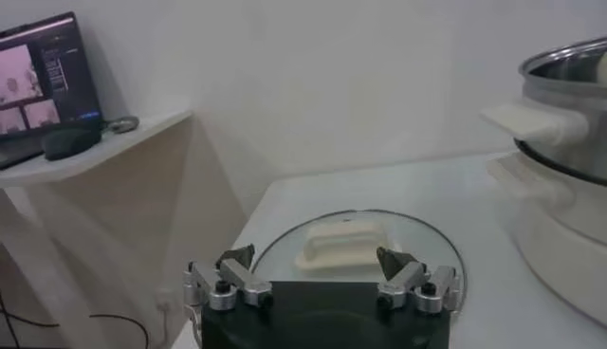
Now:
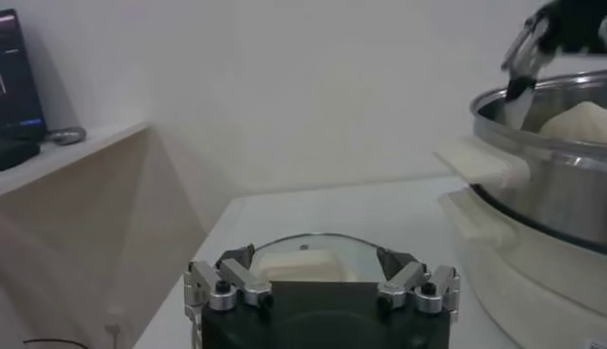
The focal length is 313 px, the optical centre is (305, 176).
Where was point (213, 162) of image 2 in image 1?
[253, 146]
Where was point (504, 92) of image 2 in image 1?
[556, 54]
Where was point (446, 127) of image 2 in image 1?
[487, 102]
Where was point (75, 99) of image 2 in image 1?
[125, 91]
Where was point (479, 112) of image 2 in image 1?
[530, 73]
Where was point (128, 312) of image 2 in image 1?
[177, 291]
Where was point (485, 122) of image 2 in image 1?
[535, 81]
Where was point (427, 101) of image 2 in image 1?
[467, 75]
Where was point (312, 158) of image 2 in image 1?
[349, 139]
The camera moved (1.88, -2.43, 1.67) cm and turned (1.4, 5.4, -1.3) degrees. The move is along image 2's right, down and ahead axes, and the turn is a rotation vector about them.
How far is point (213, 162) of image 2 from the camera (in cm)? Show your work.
Same point in image 1: (253, 146)
Lens distortion: small
Without the rotation = (253, 146) rotated by (-1.4, -5.4, 1.3) degrees = (223, 152)
Parallax in x = 223 - 213 = 10 px
Pixels from centre = 223 - 305 = -82 px
Depth = (focal length * move right - pixels from centre * move ahead) / parallax = (313 * 1.88 - (-82) * 1.67) / 10 = (588.44 - (-136.94)) / 10 = 725.38 / 10 = 72.5 cm
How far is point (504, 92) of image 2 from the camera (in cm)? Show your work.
Same point in image 1: (556, 54)
Lens distortion: small
Without the rotation = (556, 54) rotated by (-1.4, -5.4, 1.3) degrees = (511, 75)
Parallax in y = 75 - 92 = -17 px
Pixels from centre = 75 - 176 = -101 px
Depth = (focal length * move down - pixels from centre * move ahead) / parallax = (313 * (-2.43) - (-101) * 1.67) / (-17) = (-760.59 - (-168.67)) / (-17) = -591.92 / (-17) = 34.8 cm
